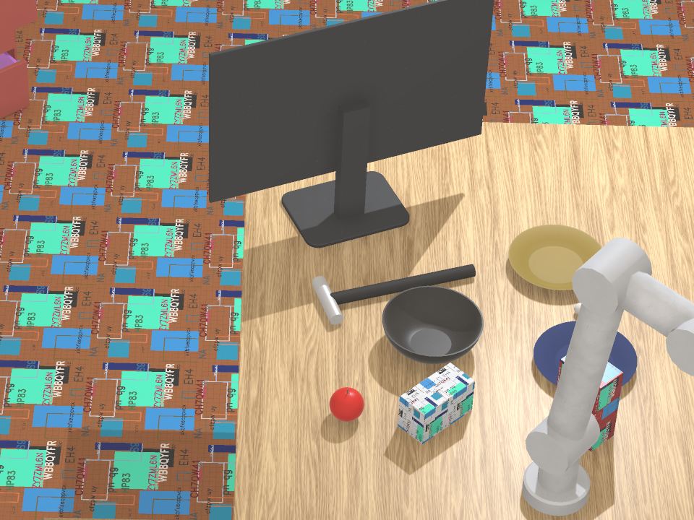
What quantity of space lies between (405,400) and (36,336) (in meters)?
1.47

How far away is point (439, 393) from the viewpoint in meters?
4.42

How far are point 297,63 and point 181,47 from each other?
6.225 feet

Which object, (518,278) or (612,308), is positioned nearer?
(612,308)

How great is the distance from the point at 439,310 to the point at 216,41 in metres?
1.99

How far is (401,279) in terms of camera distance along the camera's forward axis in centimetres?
471.6

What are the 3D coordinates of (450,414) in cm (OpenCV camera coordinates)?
(18.5, 27.9, 445.2)

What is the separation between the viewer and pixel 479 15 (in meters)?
4.69

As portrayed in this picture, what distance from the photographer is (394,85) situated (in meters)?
4.72

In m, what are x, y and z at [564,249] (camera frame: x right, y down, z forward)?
(0.424, -0.020, 4.829)

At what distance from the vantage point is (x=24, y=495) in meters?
5.28

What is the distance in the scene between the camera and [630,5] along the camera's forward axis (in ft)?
21.82

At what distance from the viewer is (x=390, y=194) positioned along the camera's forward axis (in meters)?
4.92

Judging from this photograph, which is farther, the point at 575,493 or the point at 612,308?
the point at 575,493

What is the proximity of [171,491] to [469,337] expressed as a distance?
98.1cm

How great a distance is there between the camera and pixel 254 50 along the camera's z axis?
14.823 feet

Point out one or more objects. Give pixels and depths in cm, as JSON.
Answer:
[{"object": "monitor", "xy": [346, 110], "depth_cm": 468.2}, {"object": "hammer", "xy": [382, 289], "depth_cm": 470.1}]

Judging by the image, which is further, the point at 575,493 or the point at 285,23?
the point at 285,23
